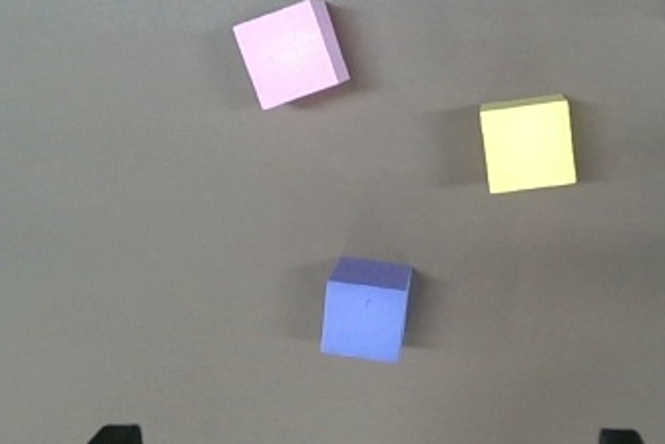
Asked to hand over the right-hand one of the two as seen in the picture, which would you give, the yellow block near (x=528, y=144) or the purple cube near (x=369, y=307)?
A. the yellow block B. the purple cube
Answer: A
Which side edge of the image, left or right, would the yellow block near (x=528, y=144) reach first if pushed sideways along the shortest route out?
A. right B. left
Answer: A
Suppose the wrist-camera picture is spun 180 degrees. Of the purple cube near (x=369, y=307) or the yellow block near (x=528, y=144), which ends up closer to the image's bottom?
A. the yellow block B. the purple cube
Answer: A
